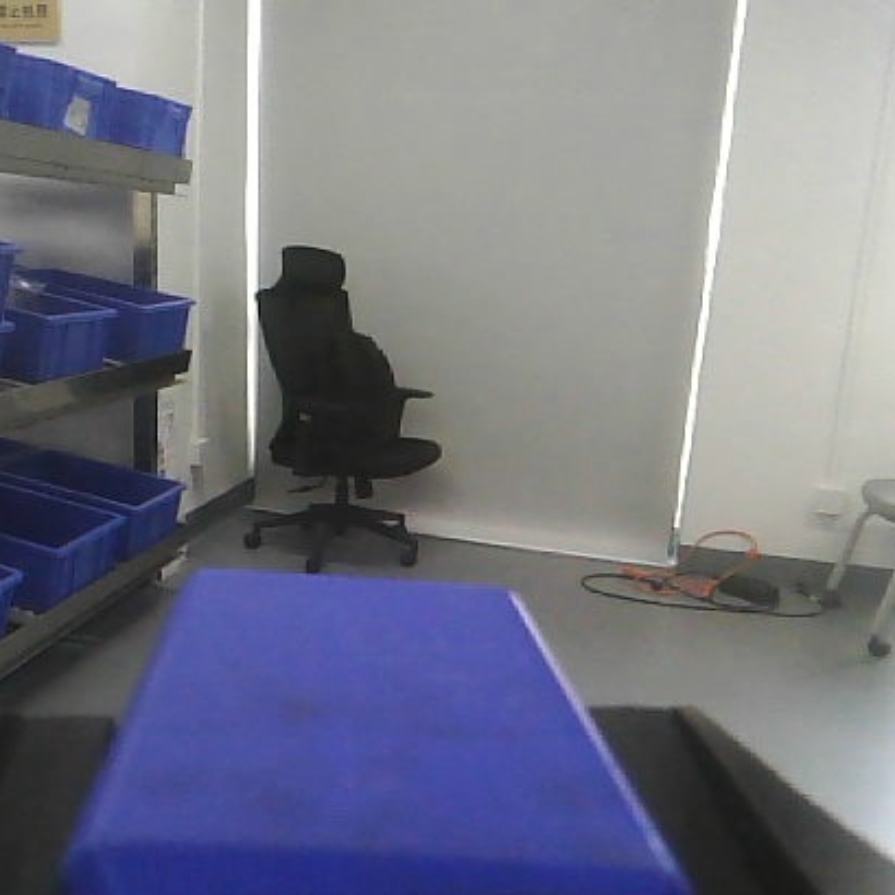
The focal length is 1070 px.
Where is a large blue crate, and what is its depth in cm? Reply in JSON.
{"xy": [359, 832], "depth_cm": 7.2}
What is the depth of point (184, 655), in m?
0.096
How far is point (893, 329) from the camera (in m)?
3.619
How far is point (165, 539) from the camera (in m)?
3.129
